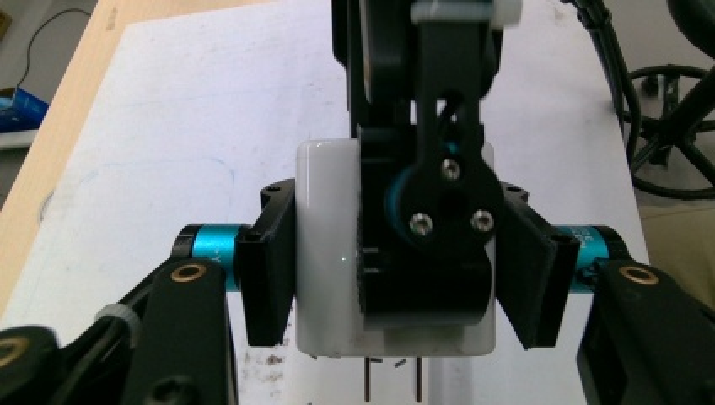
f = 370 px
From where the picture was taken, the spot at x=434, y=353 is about 91 mm away.
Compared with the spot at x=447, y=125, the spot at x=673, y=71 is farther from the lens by 711 mm.
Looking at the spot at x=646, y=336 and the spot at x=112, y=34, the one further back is the spot at x=112, y=34.
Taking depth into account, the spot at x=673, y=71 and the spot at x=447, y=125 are 1008 mm apart.
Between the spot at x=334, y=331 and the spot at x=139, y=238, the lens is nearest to the spot at x=334, y=331.
